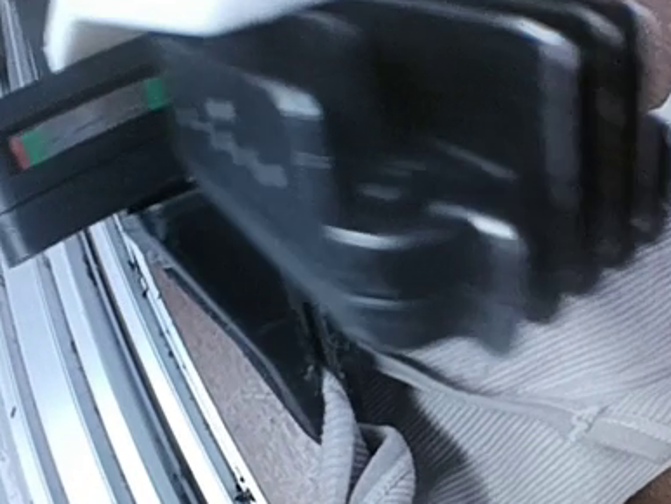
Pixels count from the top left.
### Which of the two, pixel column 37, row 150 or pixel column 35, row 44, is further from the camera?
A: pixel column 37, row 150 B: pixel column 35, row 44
B

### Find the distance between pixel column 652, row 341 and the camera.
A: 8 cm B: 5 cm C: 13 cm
C

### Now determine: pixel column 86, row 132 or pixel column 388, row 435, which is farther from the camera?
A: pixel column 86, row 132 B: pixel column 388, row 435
B

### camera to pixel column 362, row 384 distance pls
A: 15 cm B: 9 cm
A

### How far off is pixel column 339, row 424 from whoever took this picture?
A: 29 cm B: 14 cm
B

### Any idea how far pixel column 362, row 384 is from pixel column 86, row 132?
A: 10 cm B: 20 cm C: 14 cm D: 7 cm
A

